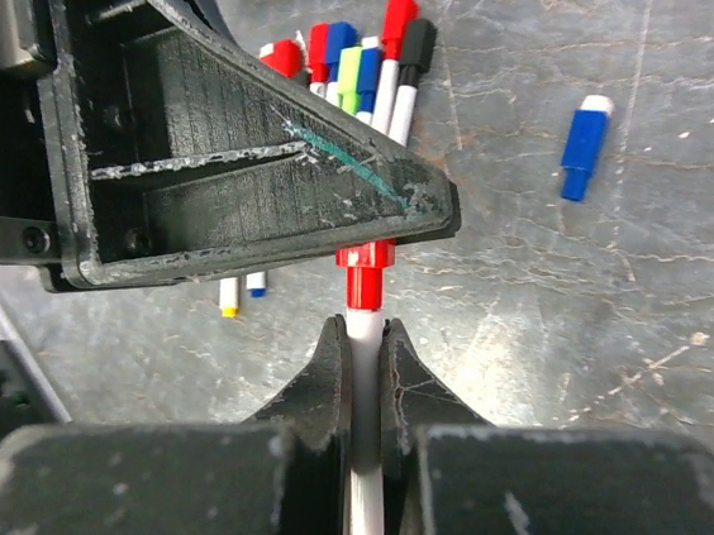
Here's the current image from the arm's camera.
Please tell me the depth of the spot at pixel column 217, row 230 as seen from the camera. 11.8cm
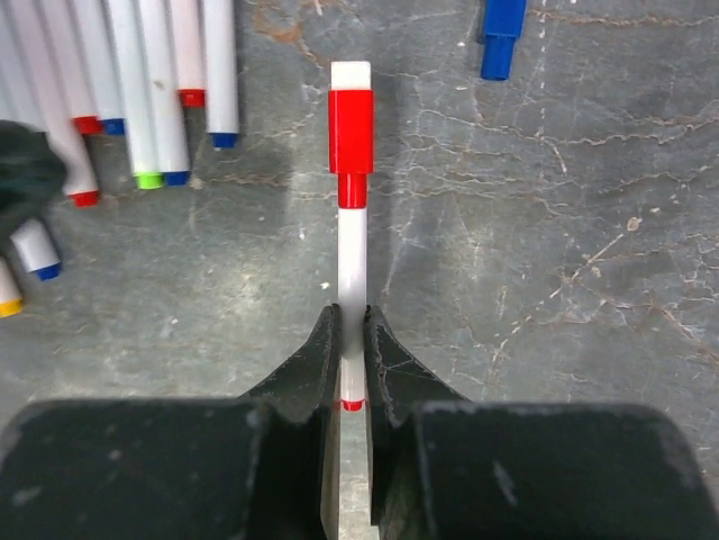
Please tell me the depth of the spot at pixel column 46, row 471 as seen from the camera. 3.1cm
